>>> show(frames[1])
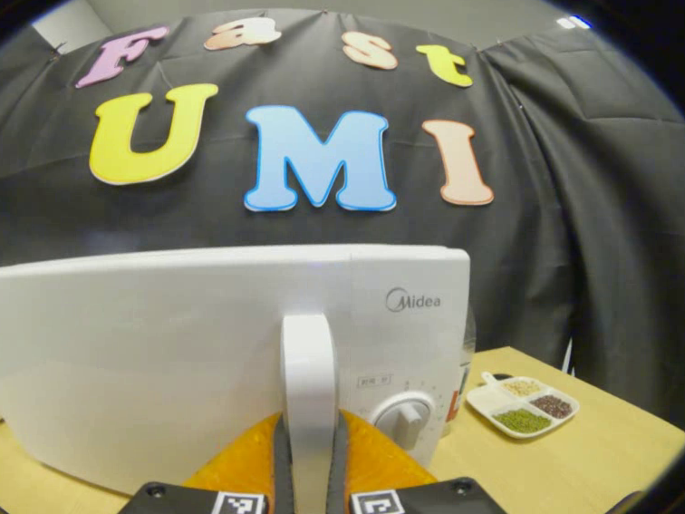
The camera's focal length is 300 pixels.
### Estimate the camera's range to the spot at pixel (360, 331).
146 millimetres

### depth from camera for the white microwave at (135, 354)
117 millimetres

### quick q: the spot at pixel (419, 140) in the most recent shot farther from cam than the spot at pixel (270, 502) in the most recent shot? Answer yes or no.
Yes

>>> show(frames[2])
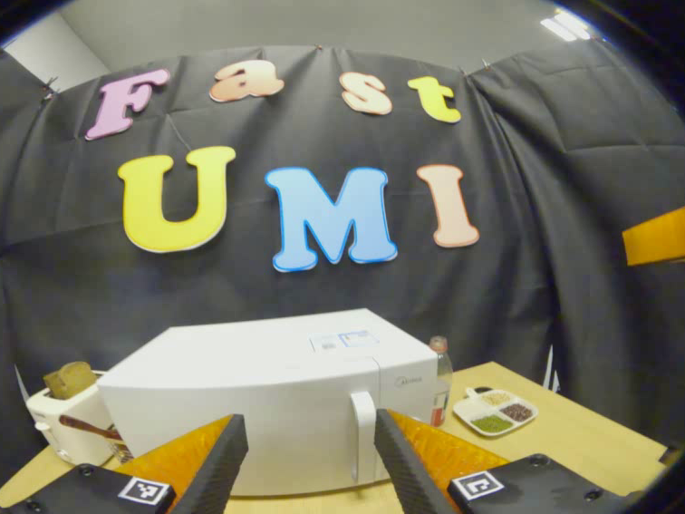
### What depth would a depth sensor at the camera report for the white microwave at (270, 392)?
278 millimetres

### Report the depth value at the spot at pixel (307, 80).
885 millimetres

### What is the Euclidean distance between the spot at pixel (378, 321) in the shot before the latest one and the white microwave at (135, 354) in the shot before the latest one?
134 millimetres

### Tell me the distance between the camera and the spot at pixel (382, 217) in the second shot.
867 millimetres

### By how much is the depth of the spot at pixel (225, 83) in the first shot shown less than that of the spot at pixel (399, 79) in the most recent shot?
385 millimetres

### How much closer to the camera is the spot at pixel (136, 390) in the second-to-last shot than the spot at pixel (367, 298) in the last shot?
717 millimetres

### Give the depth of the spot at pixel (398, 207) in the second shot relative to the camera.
895 millimetres

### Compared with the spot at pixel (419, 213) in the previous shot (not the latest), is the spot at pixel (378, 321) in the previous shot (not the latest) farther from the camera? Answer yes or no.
No

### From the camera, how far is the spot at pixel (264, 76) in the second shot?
853 millimetres

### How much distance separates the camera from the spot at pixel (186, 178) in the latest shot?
723 millimetres

